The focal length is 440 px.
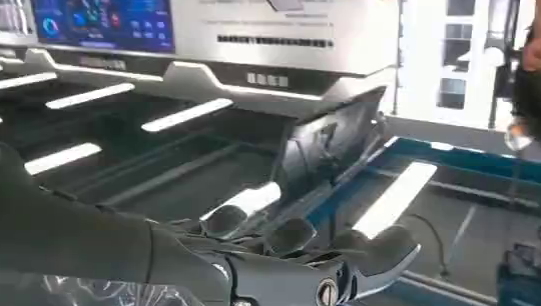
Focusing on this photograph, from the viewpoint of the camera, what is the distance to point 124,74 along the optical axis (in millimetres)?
5371

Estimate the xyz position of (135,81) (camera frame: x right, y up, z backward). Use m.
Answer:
(-1.651, 0.882, -5.328)

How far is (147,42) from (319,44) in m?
2.110

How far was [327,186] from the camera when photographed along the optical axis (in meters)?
3.138

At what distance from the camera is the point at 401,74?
429.9 centimetres

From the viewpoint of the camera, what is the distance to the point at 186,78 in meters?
5.009

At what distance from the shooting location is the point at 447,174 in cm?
335.1

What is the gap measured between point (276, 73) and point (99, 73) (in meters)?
2.437

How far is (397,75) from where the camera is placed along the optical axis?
4.314 metres

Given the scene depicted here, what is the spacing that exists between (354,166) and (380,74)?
131.3 centimetres

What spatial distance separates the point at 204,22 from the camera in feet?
15.516

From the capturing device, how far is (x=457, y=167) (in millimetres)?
3334

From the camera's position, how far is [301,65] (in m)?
4.440

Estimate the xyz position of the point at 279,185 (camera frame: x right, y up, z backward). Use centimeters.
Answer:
(5.1, -18.9, -255.8)

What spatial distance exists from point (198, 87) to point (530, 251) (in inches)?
153.84

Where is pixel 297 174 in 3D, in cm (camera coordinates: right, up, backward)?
(16.4, -13.1, -267.3)
